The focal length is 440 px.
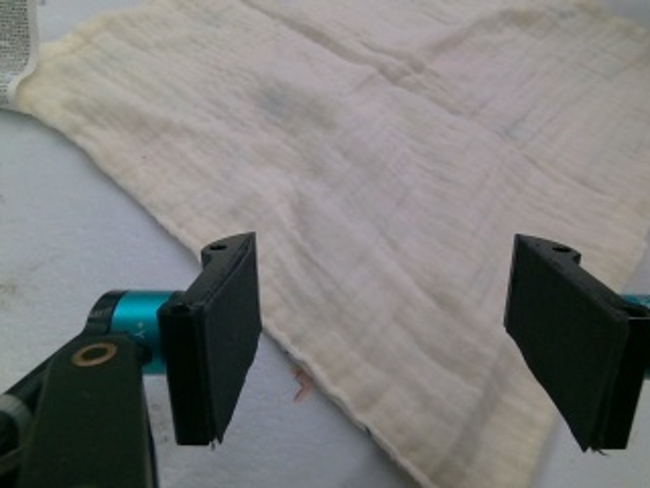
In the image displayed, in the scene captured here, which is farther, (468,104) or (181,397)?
(468,104)

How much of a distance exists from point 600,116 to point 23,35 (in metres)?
0.290

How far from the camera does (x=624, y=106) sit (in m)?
0.226

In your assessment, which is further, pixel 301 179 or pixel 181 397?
pixel 301 179

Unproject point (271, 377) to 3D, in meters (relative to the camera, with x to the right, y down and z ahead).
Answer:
(-0.017, 0.043, 0.142)

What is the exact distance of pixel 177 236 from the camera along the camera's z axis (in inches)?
6.74

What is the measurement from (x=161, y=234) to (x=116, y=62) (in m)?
0.118

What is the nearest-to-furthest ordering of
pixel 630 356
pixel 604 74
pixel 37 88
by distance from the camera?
pixel 630 356 → pixel 37 88 → pixel 604 74

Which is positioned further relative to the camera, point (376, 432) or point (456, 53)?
point (456, 53)

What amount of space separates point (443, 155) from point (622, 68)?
0.139 meters

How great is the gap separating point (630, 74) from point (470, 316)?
0.193 meters

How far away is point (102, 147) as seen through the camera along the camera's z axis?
19.6 centimetres

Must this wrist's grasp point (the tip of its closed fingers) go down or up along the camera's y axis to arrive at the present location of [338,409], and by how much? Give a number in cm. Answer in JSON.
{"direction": "down", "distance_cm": 4.4}

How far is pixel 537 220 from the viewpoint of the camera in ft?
0.595

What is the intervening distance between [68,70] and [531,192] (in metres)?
0.233

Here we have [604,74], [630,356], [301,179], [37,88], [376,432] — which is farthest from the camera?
[604,74]

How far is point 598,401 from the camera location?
0.221ft

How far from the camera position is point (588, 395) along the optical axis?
0.070m

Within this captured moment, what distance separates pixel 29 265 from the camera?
0.163m

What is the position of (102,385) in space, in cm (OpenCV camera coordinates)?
(-3.1, 2.0, 6.2)

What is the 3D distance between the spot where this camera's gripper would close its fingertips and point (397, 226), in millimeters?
68

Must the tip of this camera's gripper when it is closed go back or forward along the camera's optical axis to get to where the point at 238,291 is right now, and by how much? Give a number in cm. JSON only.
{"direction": "back", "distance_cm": 2.3}

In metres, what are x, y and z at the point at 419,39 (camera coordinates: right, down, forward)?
(0.055, -0.119, 0.254)

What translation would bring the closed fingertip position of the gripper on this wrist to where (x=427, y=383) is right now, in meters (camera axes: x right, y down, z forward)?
(0.020, 0.038, 0.029)

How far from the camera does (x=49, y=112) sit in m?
0.208

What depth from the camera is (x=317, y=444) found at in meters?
0.131
